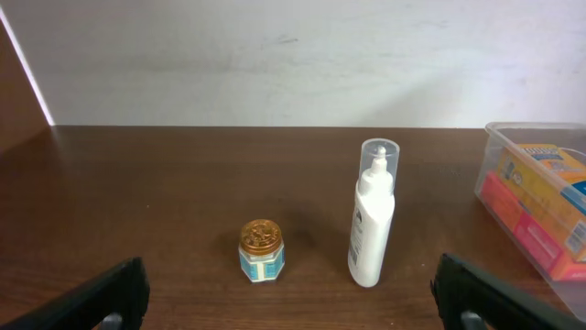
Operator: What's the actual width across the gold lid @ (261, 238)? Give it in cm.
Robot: Roughly 3.8 centimetres.
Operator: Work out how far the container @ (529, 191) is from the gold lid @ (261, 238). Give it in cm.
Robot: Roughly 28.8 centimetres.
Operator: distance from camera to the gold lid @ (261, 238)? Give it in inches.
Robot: Roughly 10.8 inches.
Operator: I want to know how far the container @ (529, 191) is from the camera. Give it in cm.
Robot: Roughly 31.5 centimetres.
